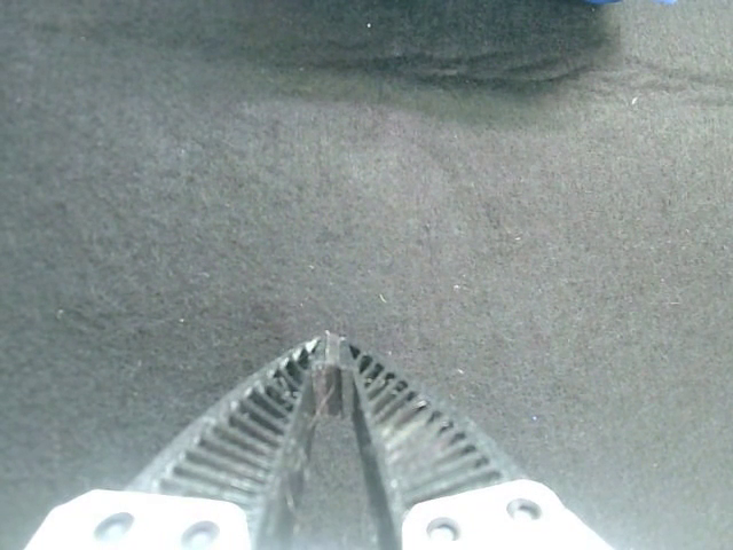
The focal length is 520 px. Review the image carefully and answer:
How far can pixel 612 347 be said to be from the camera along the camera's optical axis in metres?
0.178

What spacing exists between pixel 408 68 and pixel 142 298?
0.378ft

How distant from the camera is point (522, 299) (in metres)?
0.174

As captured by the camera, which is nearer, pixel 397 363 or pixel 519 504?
pixel 519 504

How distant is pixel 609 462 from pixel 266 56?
17.2 centimetres

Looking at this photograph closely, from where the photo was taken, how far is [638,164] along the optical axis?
19.8 cm

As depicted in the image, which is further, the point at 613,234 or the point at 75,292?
the point at 613,234

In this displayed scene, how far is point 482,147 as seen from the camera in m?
0.182

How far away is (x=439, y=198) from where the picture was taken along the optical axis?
0.174 metres

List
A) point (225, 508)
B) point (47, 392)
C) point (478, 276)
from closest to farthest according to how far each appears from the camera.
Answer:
point (225, 508) → point (47, 392) → point (478, 276)

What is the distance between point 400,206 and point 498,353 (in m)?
0.057

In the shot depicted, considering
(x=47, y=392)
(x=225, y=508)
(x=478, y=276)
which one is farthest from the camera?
(x=478, y=276)

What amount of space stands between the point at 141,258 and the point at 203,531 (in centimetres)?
9.3

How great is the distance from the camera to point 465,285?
170 mm

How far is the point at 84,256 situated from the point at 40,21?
0.238 feet

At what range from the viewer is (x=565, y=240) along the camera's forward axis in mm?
183

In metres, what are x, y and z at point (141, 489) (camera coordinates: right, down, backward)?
(-0.034, 0.034, -0.080)

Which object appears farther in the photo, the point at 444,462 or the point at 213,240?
the point at 213,240

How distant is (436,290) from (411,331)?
0.053 feet

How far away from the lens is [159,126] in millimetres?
156

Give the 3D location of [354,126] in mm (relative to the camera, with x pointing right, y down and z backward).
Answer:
(-2, -46, -171)

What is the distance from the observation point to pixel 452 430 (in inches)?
3.71

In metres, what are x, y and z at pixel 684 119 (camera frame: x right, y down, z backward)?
(0.129, -0.059, -0.208)
